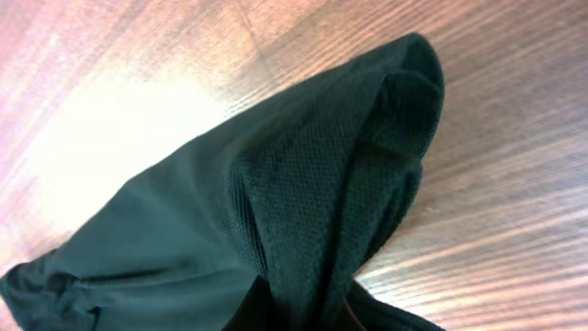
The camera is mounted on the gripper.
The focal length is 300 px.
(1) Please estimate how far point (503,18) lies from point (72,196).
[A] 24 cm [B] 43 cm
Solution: B
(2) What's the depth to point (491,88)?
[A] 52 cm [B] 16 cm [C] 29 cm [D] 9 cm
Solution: B
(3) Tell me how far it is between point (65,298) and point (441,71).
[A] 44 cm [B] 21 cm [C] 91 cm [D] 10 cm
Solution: A
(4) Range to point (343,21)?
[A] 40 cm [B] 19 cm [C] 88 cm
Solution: B
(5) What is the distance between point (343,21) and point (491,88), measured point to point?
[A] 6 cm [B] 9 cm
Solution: B
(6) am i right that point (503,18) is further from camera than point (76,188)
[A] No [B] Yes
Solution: A
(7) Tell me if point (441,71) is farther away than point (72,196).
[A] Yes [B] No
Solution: B
